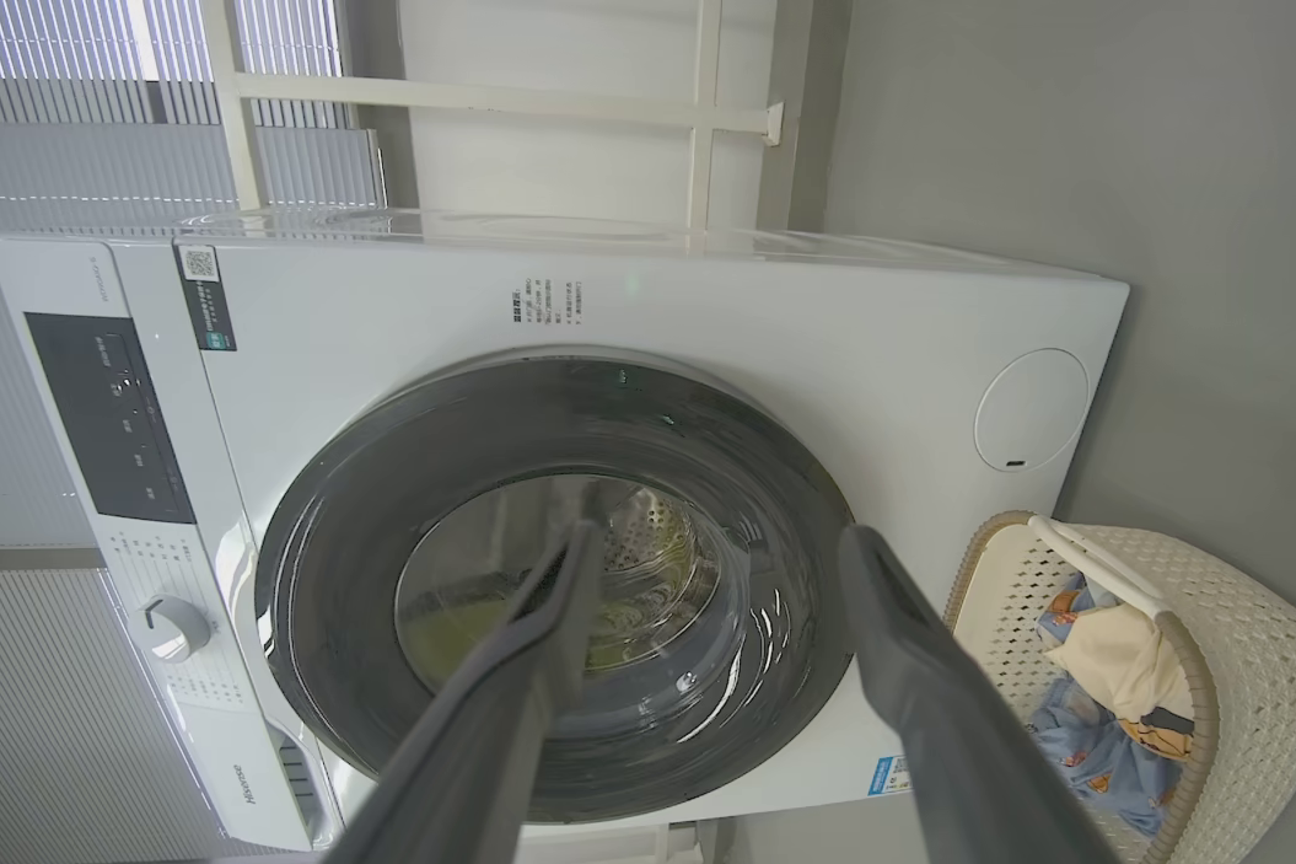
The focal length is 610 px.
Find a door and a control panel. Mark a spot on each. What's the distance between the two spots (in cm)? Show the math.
Door: at (335, 515), depth: about 39.0 cm
Control panel: at (107, 419), depth: about 38.3 cm
Gap in the image plane: about 16.4 cm
Depth gap = 39.0 - 38.3 = 0.7 cm
Distance = sqrt(gap in the image plane^2 + depth gap^2) = sqrt(16.4^2 + 0.7^2) = 16.4 cm
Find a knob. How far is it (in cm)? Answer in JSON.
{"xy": [176, 627], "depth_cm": 45.2}
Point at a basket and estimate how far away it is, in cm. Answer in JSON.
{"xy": [1268, 639], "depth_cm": 33.0}
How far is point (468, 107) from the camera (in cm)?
105.3
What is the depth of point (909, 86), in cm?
83.0
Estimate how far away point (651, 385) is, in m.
0.38
